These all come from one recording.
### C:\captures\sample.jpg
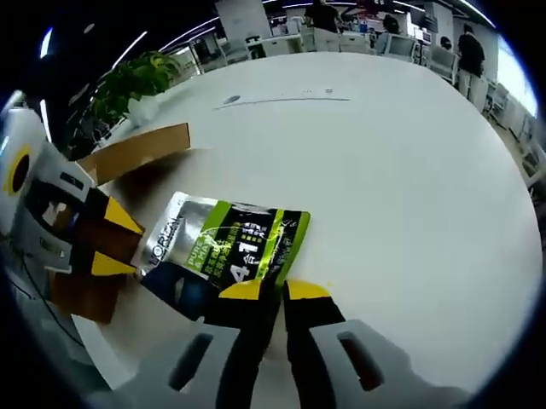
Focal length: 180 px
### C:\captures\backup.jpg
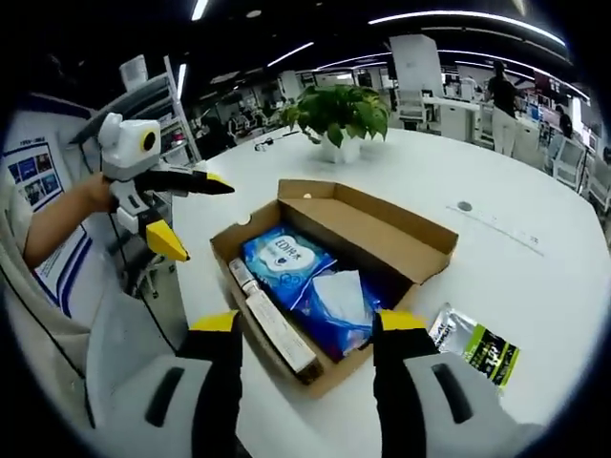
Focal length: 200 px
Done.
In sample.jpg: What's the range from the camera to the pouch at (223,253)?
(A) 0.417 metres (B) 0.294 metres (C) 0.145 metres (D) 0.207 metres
C

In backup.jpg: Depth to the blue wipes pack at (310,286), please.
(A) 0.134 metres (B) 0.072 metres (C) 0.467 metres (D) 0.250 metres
D

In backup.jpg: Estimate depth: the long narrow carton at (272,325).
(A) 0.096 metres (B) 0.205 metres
B

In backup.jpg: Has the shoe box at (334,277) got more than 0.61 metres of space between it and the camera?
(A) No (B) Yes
A

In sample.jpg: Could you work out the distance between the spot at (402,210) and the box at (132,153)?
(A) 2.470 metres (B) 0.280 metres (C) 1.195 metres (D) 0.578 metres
B

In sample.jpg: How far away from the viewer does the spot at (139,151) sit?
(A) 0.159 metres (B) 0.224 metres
A

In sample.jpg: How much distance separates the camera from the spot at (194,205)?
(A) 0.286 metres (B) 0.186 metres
B

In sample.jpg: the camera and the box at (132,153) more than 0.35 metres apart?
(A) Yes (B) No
B

